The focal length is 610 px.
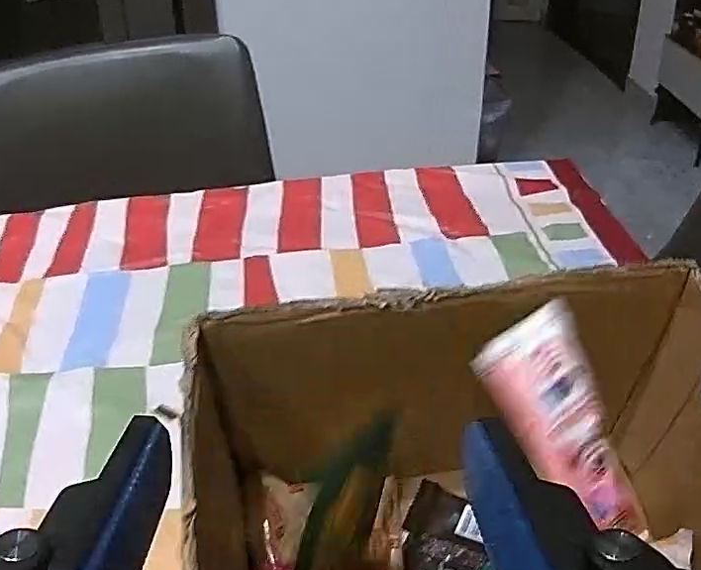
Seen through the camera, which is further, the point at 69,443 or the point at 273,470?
the point at 69,443

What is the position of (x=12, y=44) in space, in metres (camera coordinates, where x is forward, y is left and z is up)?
(2.783, 1.842, 1.322)

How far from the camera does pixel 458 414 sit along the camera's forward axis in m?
0.293

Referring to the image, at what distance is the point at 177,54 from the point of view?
61.6 centimetres

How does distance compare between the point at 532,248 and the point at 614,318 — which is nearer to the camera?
the point at 614,318

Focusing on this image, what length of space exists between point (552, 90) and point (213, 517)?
8.663 ft

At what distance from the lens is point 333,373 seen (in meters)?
0.256

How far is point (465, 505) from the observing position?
30.0 centimetres

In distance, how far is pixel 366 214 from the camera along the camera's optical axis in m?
0.536

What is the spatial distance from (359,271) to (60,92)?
0.408 meters

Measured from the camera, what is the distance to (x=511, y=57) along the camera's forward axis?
2782mm

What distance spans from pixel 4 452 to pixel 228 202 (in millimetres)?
302

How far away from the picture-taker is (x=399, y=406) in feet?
0.920

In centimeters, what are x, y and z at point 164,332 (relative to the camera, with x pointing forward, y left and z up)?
(42.8, 13.5, -3.5)

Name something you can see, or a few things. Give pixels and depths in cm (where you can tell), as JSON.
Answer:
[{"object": "open cardboard box", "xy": [383, 337], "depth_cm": 24.6}, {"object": "table", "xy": [85, 326], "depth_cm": 43.2}, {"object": "blurred green packet", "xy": [344, 515]}]

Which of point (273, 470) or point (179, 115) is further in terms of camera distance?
point (179, 115)

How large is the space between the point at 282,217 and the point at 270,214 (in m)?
0.012

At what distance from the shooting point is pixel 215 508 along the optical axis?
20.5 cm
